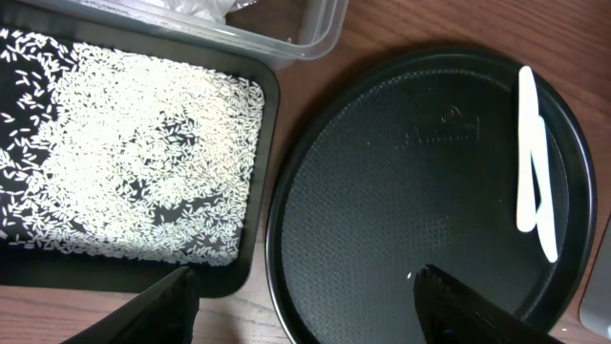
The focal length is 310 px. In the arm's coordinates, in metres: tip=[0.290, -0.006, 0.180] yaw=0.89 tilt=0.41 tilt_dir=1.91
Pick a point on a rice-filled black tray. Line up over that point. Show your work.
Rice-filled black tray: at (50, 263)
Where the gripper would land: (261, 187)
Offset right in the image: about -0.167 m
Offset up in the image: about -0.058 m
Image right, in the arm's axes = (cos(yaw), sin(yaw)) = (cos(0.89), sin(0.89)) = (0.629, 0.777)
Image up, in the arm's axes = (-sin(yaw), cos(yaw)) = (-0.777, 0.629)
Move = offset right * image right + offset up * image up = -0.167 * (0.629, 0.777) + (-0.058) * (-0.777, 0.629) = (-0.060, -0.166) m
Target = tip + move = (0.290, -0.006) + (-0.060, -0.166) = (0.230, -0.172) m
Length of the move = sqrt((-0.060)^2 + (-0.166)^2) = 0.177 m
Already lined up (within 0.02 m)? 0.177 >= 0.02, so no
